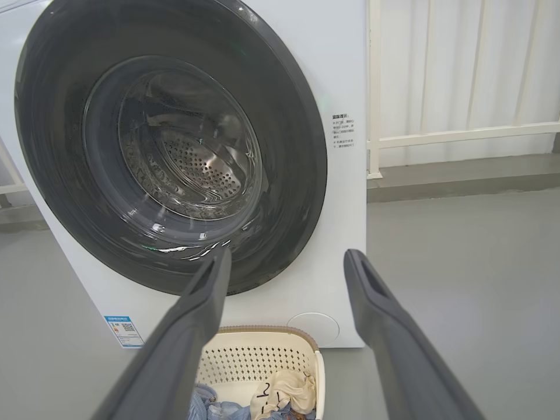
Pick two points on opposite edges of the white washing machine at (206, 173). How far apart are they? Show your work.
Actual span ≈ 54.9 cm
Opposite edges: (20, 173), (364, 173)
Span in pixels = 364 − 20 = 344 px
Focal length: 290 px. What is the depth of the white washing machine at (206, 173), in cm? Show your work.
Distance from the camera = focal length × actual span ÷ span in pixels = 290 × 54.9 ÷ 344 = 46.3 cm
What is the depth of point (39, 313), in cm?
84.3
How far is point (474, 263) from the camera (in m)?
0.760
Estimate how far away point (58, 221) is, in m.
0.477
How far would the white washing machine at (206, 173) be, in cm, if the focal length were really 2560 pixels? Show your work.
Distance from the camera = focal length × actual span ÷ span in pixels = 2560 × 54.9 ÷ 344 = 408.6 cm
